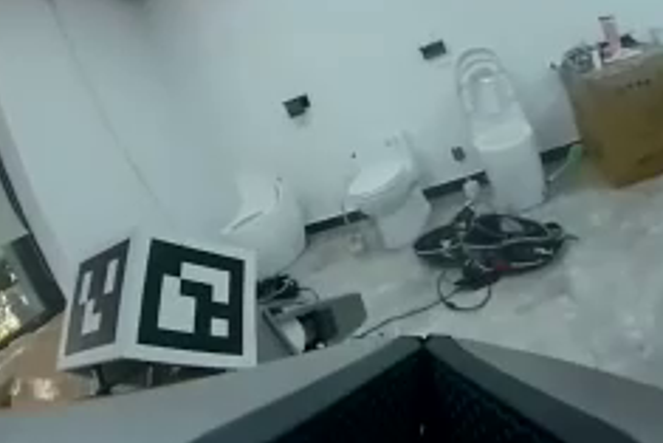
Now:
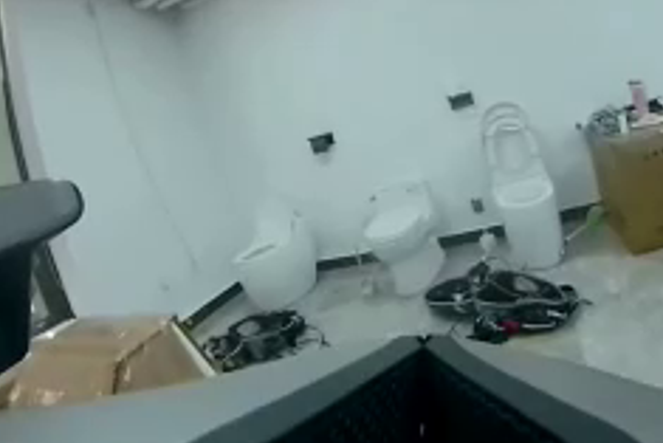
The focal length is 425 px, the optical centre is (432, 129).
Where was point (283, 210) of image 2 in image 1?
[266, 177]
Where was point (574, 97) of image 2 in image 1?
[545, 36]
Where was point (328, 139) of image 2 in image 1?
[303, 102]
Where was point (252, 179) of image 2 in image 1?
[231, 149]
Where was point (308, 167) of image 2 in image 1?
[286, 132]
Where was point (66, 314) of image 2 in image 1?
[59, 304]
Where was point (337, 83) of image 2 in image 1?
[306, 42]
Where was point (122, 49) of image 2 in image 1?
[85, 32]
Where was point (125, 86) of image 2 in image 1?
[92, 69]
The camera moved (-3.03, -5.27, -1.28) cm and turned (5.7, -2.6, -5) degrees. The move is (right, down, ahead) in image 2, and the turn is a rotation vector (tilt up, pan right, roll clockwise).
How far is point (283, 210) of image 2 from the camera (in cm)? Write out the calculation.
In image 1: (266, 177)
Lens distortion: small
Corrected for the turn = (266, 177) rotated by (-5.7, 2.6, 5) degrees = (280, 205)
Shift in y = 205 - 210 = -5 px, too small to triangulate
Depth by eye ~ 302.9 cm
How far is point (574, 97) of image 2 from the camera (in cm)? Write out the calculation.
In image 1: (545, 36)
Lens distortion: small
Corrected for the turn = (545, 36) rotated by (-5.7, 2.6, 5) degrees = (570, 89)
Shift in y = 89 - 97 = -8 px, too small to triangulate
Depth by eye ~ 285.6 cm
